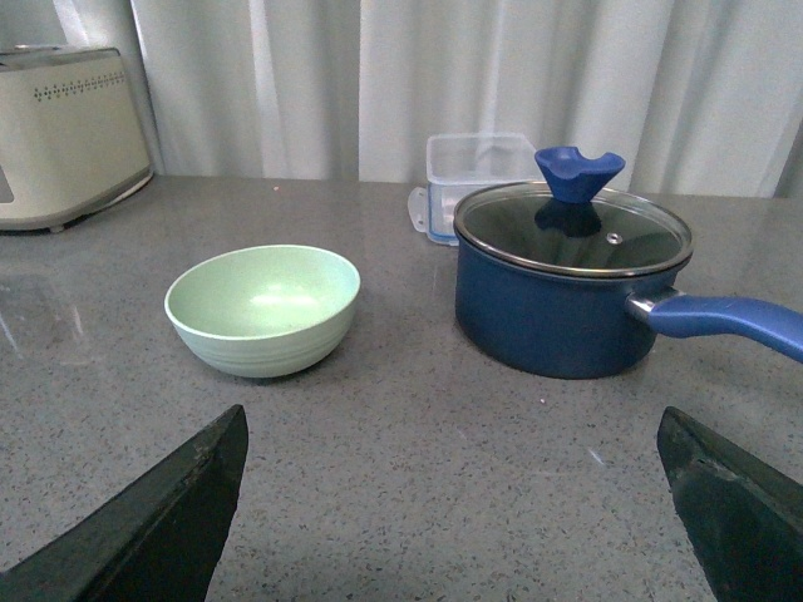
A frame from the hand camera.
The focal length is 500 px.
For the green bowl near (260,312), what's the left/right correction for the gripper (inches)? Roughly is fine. left: 5 inches
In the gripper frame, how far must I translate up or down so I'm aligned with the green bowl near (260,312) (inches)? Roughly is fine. down: 5 inches
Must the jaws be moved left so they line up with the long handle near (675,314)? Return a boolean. false
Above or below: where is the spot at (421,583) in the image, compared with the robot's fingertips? below
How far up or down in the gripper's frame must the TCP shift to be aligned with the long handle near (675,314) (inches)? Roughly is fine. down: 3 inches
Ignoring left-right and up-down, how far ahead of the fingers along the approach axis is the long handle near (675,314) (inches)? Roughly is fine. 7 inches
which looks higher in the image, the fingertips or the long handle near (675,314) the long handle near (675,314)
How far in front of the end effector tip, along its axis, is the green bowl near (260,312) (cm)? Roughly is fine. 27 centimeters
